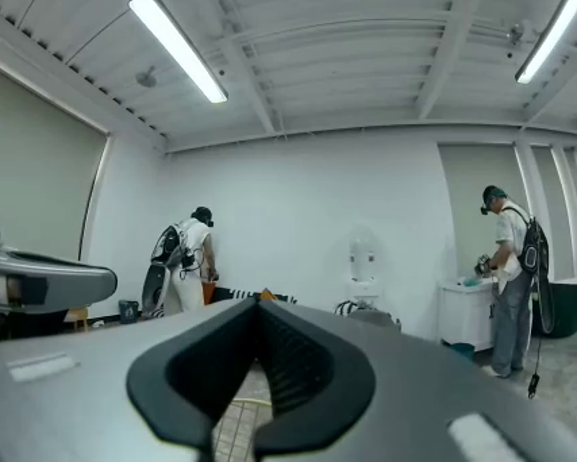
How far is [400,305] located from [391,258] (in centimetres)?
52.6

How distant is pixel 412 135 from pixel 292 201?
1783 mm

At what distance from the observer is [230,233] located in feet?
8.544

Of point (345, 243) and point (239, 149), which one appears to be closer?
point (345, 243)

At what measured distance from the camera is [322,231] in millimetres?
2381

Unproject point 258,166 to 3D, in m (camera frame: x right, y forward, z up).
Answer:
(-0.394, 2.644, 0.867)

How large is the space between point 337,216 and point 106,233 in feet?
9.581

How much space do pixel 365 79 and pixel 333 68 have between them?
0.392 m

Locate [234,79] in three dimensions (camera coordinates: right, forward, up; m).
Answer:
(-0.538, 1.733, 1.591)

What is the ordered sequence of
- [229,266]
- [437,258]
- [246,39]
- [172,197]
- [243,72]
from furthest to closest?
[172,197]
[229,266]
[437,258]
[243,72]
[246,39]

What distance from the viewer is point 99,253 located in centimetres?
195.7

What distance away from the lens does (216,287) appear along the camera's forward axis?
8.365 ft

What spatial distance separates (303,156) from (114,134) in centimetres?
263.0

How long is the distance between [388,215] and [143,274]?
11.377 ft

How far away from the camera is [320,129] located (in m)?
2.363

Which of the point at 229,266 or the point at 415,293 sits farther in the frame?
the point at 229,266

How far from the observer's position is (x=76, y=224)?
69.88 inches

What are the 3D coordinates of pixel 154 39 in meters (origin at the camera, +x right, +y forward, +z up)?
(-1.154, 1.092, 1.677)

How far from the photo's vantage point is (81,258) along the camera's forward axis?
182.7cm

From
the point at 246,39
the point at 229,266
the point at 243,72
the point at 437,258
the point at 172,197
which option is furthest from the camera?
the point at 172,197

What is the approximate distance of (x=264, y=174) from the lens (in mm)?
2616

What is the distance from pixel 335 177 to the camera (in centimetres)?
242.3

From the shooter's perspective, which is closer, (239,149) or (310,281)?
(310,281)
